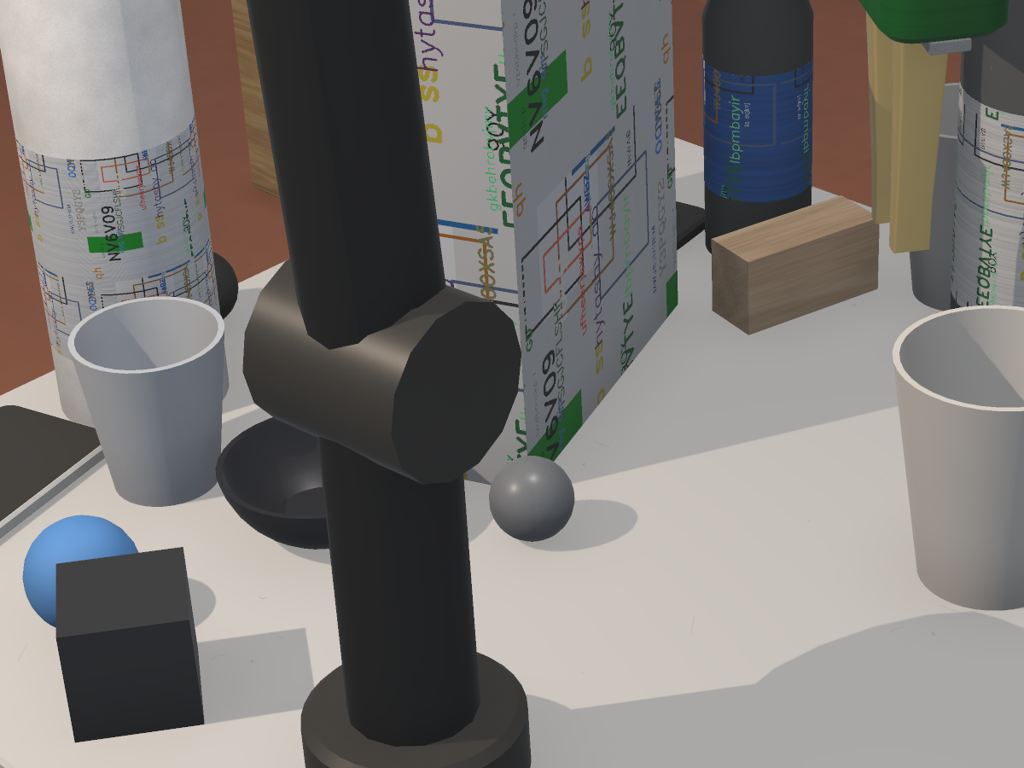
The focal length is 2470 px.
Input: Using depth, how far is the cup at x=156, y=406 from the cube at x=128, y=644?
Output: 0.168 m
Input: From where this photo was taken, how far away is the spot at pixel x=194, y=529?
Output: 1.176 m
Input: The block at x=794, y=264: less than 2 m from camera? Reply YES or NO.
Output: YES
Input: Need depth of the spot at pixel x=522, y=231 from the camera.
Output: 1.124 m
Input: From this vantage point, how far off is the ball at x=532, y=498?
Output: 1.127 m
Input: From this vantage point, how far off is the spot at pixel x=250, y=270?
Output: 2.945 m
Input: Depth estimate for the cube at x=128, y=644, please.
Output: 1.020 m
